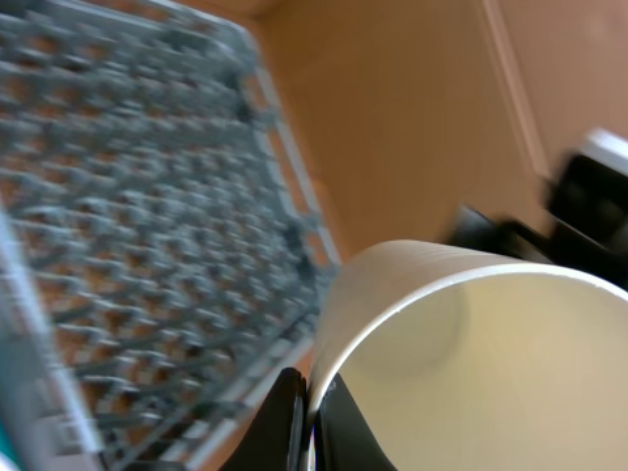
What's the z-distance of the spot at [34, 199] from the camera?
410 millimeters
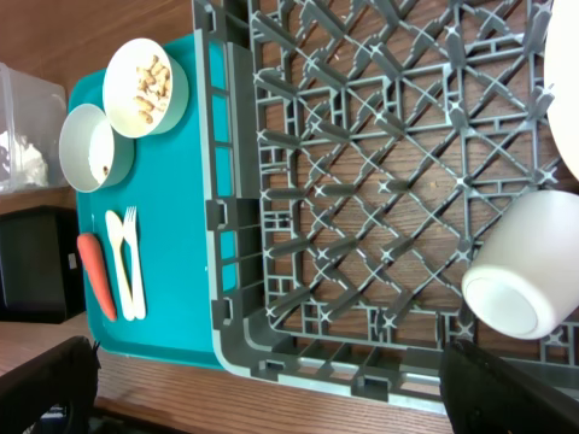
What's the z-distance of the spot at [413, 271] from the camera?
377 millimeters
